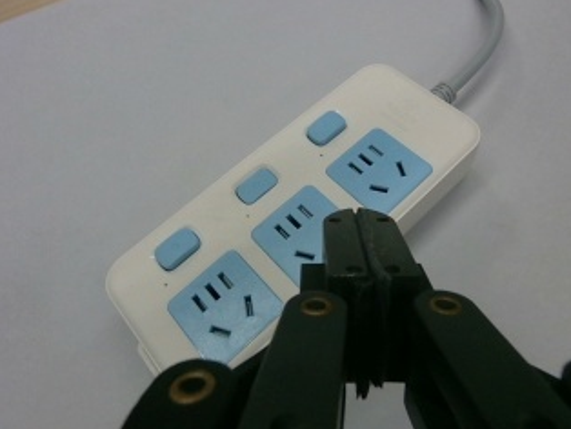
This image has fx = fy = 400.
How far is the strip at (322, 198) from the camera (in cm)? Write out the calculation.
True size ≈ 16.5 cm
Endpoints: (138, 343), (444, 103)
Size in the image = √((444 - 138)² + (343 - 103)²) = 389 px
Distance = focal length · true size / size in the image = 400 · 16.5 / 389 = 17.0 cm
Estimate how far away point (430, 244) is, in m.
0.18
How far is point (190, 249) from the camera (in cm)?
15.9
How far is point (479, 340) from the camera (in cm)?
6.3
